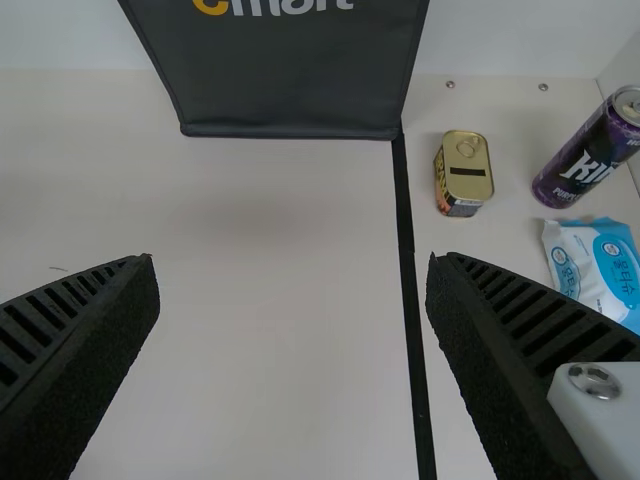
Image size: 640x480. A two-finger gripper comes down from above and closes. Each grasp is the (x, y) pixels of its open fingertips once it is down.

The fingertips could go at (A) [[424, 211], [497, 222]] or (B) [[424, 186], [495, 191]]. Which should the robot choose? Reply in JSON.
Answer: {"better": "B", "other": "slips"}

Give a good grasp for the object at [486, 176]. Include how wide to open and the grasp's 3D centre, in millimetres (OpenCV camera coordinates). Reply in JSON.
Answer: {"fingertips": [[427, 193], [494, 200]], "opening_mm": 83, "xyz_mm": [174, -53, 485]}

